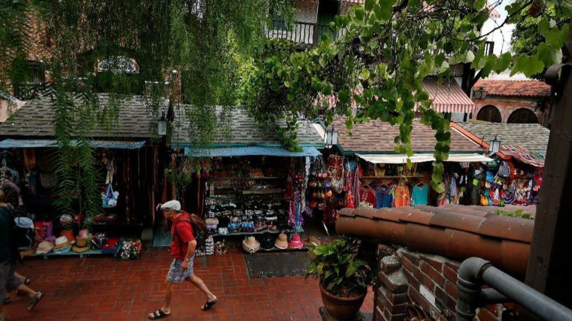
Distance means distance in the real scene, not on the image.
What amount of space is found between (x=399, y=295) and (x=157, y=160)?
6.14 m

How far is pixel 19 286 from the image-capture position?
5.02 metres

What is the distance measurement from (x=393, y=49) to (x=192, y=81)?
140 centimetres

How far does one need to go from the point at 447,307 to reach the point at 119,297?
5.36 metres

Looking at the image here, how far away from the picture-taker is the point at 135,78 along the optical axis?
6.89 ft

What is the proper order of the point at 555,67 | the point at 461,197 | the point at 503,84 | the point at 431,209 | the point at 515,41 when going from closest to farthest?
the point at 555,67 → the point at 515,41 → the point at 431,209 → the point at 461,197 → the point at 503,84

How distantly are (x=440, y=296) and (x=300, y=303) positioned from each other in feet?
13.7

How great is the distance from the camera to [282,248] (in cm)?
766

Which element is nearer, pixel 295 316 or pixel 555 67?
pixel 555 67

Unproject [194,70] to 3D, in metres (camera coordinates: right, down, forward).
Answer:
(-0.54, -0.53, 2.05)

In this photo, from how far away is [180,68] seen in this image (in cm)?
207

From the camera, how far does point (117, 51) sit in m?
1.88

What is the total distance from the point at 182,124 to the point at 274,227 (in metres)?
4.15

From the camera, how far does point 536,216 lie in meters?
1.14

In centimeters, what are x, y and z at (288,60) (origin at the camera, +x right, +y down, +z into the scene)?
(4, -177, 614)

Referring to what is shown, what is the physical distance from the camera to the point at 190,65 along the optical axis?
201 centimetres

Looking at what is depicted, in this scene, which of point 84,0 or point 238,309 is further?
point 238,309

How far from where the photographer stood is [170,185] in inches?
289

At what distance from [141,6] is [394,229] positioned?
2.11 meters

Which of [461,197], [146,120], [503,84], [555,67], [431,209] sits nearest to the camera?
[555,67]

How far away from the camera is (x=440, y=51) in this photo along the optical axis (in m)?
2.24

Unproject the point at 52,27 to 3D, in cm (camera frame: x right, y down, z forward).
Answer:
(-104, -59, 154)

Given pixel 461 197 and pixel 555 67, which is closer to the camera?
pixel 555 67
